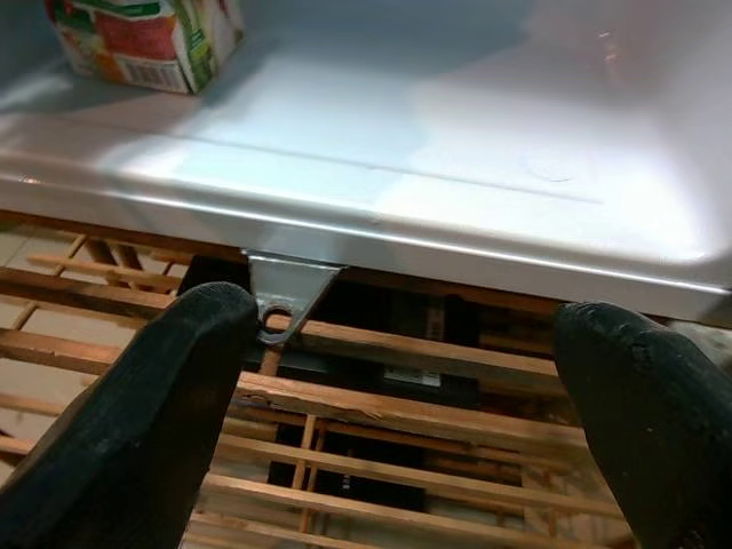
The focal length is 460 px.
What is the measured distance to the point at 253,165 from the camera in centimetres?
19.0

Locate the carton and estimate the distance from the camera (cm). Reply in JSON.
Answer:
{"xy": [143, 40], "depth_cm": 20.5}

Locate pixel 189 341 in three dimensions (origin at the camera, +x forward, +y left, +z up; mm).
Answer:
(70, 27, -11)

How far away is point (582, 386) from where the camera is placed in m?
0.090

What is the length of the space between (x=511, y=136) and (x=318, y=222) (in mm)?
99

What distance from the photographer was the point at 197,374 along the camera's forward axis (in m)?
0.071

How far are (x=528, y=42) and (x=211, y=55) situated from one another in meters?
0.177

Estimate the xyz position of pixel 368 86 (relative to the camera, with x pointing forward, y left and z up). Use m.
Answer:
(0.234, -0.002, 0.092)

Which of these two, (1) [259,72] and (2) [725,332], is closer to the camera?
(2) [725,332]

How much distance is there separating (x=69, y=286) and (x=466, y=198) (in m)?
0.161

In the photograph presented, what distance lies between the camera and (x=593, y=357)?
0.276 ft

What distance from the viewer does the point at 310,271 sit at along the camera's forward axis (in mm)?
198

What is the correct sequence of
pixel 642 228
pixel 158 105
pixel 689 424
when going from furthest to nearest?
1. pixel 158 105
2. pixel 642 228
3. pixel 689 424

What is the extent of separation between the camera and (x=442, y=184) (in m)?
0.188

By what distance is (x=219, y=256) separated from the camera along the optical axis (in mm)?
209

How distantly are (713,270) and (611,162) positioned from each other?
60 millimetres

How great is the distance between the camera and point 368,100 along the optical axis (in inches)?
8.87

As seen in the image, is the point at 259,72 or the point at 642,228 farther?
the point at 259,72
